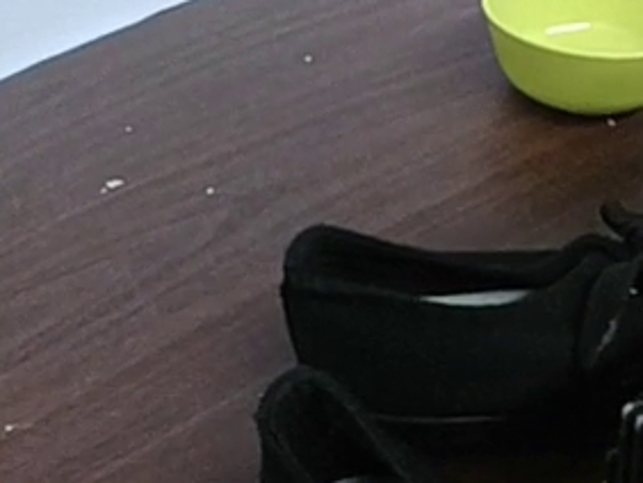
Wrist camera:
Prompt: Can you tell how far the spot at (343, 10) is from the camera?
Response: 49 centimetres

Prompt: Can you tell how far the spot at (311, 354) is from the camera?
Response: 22 centimetres

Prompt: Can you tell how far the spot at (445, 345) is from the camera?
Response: 21 centimetres

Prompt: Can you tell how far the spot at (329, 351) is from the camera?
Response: 22 centimetres

